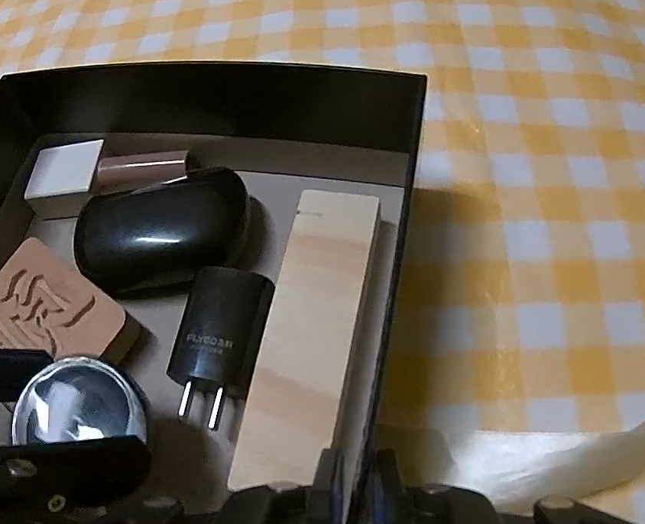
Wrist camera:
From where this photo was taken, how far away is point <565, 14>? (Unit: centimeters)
About 29.5 cm.
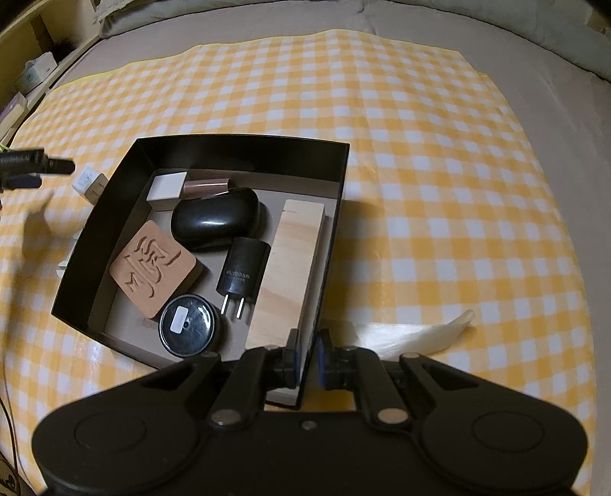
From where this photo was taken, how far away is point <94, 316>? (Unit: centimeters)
About 18.8 cm.
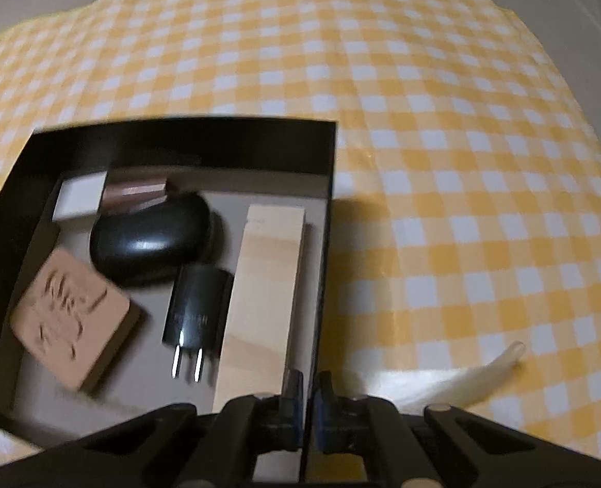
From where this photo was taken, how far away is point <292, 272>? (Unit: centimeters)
About 19.7 cm.
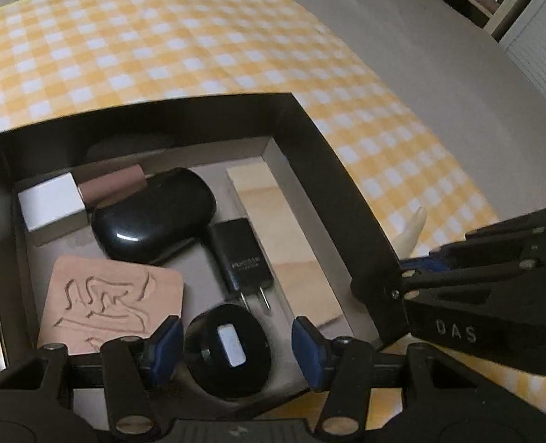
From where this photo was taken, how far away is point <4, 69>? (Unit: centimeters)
About 23.8 cm.
